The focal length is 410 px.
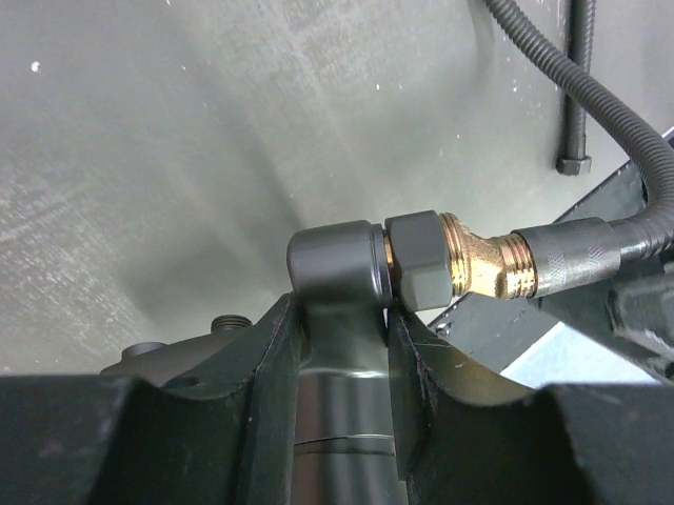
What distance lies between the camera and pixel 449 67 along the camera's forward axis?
260 millimetres

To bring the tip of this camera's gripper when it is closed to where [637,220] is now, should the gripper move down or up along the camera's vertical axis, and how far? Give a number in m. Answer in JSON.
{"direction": "up", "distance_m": 0.029}

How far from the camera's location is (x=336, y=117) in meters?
0.241

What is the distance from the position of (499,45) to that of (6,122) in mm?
279

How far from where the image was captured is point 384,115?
0.254 m

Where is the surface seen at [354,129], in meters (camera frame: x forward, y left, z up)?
(0.249, -0.007, 0.075)

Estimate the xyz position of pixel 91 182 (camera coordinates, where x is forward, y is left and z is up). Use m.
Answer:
(0.200, 0.123, 0.035)

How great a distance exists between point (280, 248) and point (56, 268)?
12.0cm

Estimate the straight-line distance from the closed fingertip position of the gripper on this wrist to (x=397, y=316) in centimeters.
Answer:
3.5

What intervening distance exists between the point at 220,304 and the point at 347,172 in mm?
115

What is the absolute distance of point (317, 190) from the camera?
0.835 feet

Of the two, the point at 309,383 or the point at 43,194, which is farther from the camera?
the point at 43,194

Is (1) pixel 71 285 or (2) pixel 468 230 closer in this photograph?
(2) pixel 468 230

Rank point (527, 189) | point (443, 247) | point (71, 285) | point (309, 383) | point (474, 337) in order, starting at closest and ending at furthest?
point (443, 247) < point (309, 383) < point (71, 285) < point (527, 189) < point (474, 337)

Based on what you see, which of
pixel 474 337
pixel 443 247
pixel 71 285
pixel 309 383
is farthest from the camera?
pixel 474 337

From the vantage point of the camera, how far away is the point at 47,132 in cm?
18.5

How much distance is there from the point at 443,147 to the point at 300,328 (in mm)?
195

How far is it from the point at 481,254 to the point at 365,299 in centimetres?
3.5

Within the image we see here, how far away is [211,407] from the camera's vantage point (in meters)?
0.060

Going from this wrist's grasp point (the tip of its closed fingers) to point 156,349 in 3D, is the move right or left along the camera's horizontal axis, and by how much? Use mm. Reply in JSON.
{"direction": "left", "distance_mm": 75}

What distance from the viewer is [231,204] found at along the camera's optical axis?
0.234 metres

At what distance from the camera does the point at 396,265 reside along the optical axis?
0.113m

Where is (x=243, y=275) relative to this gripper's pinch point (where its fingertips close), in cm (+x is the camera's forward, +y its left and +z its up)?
(10.6, 6.2, 0.6)

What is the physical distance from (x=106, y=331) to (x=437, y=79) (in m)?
0.251

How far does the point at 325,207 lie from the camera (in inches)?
10.31

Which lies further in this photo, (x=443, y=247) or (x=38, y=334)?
(x=38, y=334)

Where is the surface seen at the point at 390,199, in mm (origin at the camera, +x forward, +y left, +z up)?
(281, -33, 37)
